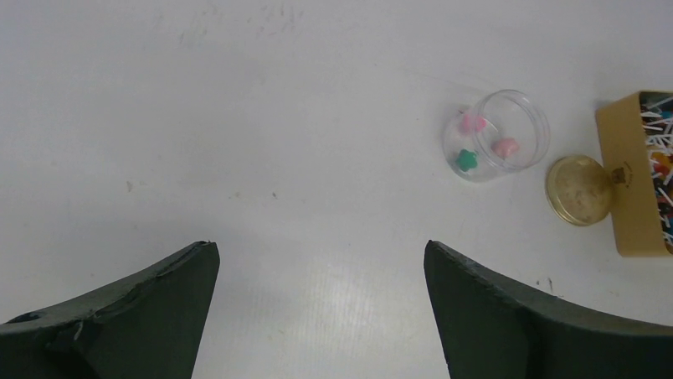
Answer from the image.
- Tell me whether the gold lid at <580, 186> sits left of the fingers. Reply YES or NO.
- NO
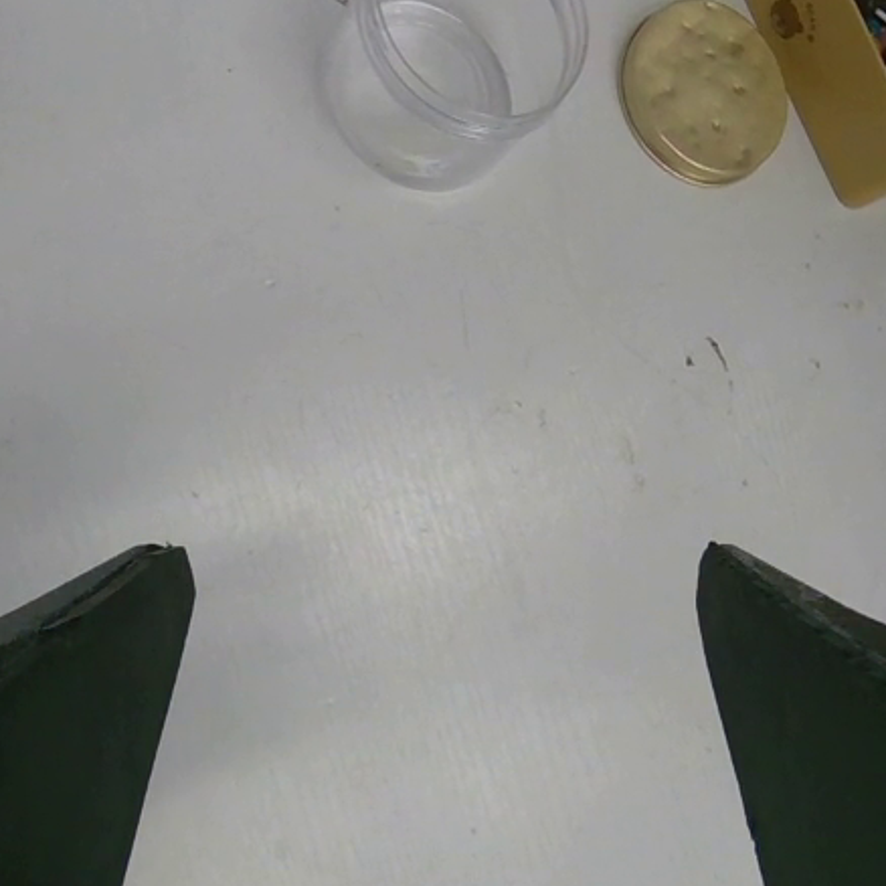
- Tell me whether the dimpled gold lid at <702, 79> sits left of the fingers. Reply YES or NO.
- NO
